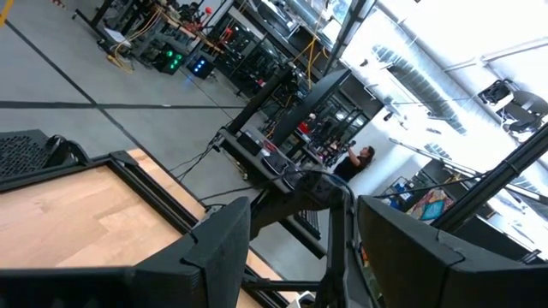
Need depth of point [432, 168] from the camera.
~15.6 ft
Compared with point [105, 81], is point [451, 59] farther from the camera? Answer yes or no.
yes
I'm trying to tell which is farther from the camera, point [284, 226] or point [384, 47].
point [384, 47]
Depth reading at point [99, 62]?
~11.0 ft
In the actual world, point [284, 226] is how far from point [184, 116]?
~10.5 ft
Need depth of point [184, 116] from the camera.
~13.1 ft
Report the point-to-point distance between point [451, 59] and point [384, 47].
~3.2 ft
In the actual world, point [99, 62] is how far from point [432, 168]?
~17.1 ft
